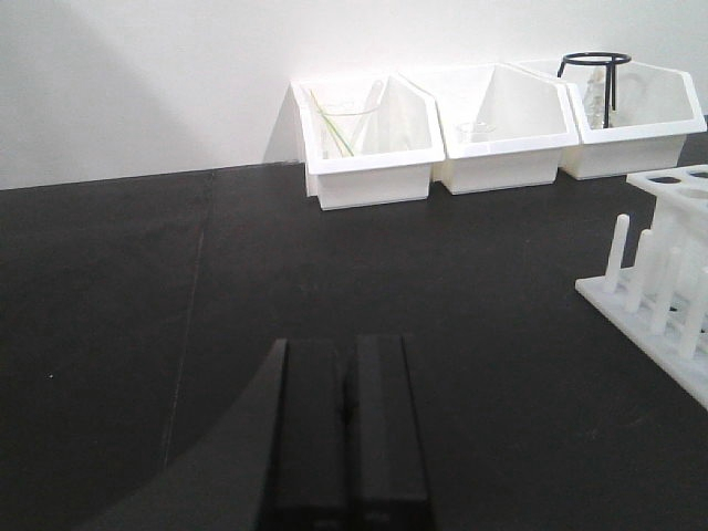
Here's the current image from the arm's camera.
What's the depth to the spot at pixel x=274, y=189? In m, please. 0.716 m, roughly.
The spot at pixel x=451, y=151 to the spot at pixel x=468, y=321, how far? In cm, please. Looks like 24.9 cm.
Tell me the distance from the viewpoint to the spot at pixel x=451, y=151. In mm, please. 615 mm or so.
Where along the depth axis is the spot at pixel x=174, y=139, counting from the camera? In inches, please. It's roughly 31.0 in from the lens.
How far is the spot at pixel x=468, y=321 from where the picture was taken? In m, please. Approximately 0.429 m.
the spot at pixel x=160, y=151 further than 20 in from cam yes
